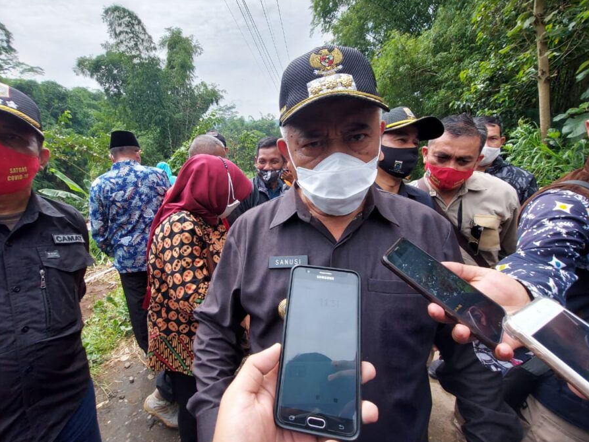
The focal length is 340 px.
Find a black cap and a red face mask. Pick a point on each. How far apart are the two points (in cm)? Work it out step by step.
Black cap: at (326, 79), depth: about 60.8 cm
Red face mask: at (446, 177), depth: about 108.6 cm
Offset in the image plane: about 45.8 cm
Depth offset = 108.6 - 60.8 = 47.8 cm
Straight-line distance = sqrt(offset in the image plane^2 + depth offset^2) = sqrt(45.8^2 + 47.8^2) = 66.2 cm
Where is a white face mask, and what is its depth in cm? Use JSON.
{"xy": [338, 183], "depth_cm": 62.5}
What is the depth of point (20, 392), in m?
0.663
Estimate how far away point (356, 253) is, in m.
0.598
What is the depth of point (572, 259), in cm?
57.4
